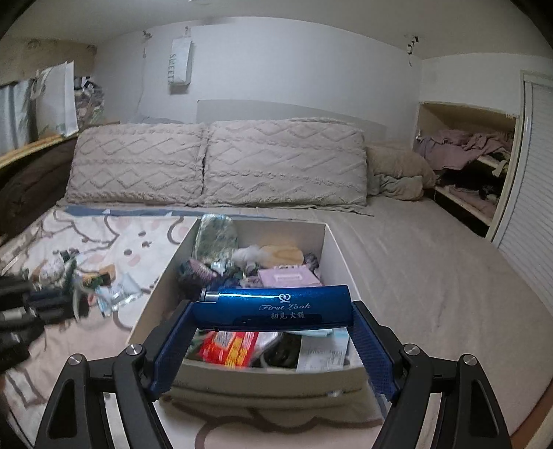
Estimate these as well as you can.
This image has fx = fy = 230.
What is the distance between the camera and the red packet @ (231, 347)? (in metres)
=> roughly 0.227 metres
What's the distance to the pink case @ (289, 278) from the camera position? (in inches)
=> roughly 14.7 inches
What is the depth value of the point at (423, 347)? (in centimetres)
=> roughly 31.0 centimetres
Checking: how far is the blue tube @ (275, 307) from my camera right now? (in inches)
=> roughly 4.0 inches
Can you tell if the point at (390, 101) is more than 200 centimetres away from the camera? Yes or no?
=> no
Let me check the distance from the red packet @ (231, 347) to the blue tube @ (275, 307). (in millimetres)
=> roughly 169 millimetres
